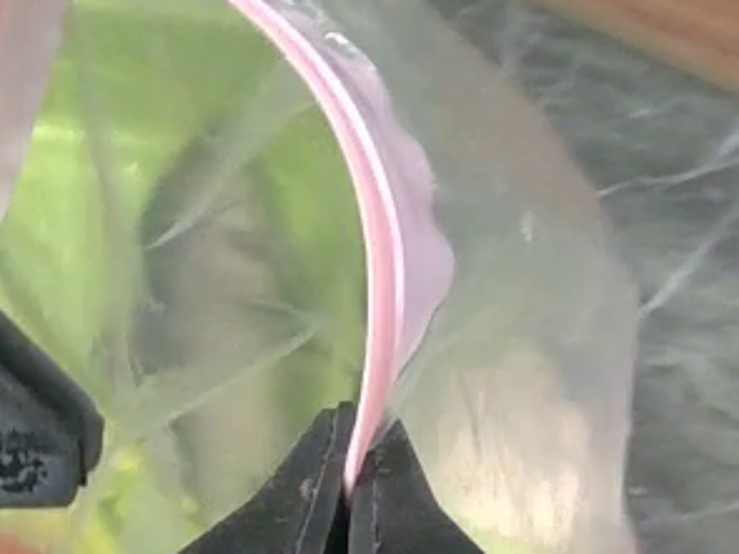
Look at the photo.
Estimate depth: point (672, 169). approx. 483 millimetres
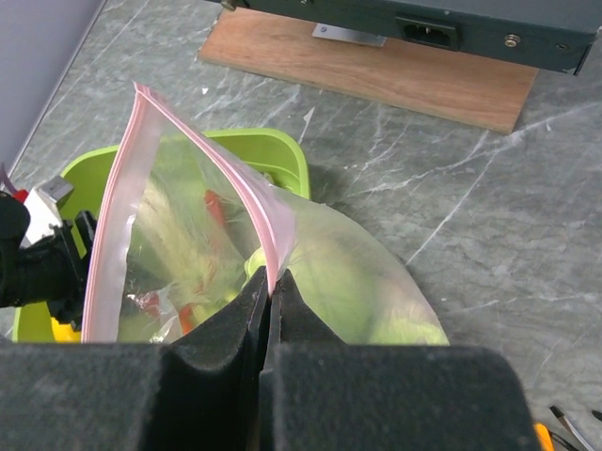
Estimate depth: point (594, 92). approx. 406 millimetres
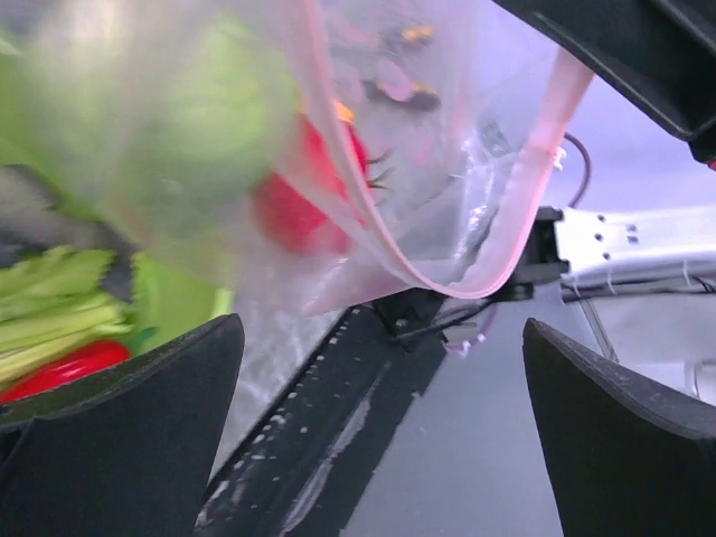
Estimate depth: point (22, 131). approx. 262 millimetres
